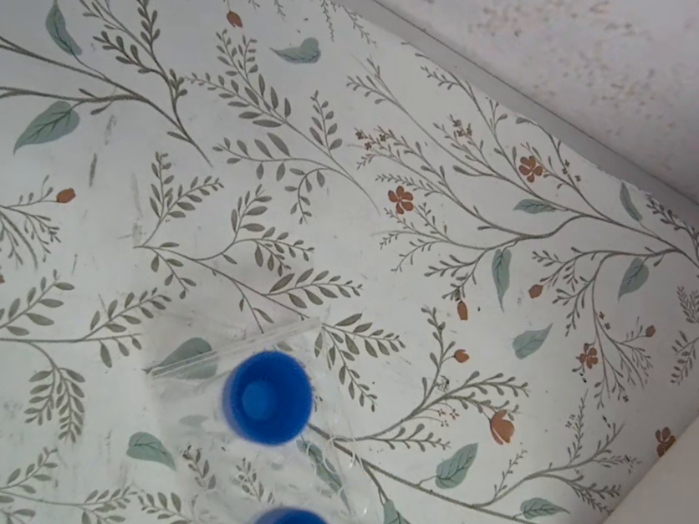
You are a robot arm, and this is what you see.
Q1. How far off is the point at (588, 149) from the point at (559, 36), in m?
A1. 0.072 meters.

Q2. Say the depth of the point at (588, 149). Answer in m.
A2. 0.391 meters.

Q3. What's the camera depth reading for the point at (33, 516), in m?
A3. 0.210 meters.

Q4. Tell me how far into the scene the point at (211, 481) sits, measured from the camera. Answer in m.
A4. 0.242 meters.

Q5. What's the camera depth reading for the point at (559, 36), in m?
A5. 0.359 meters.

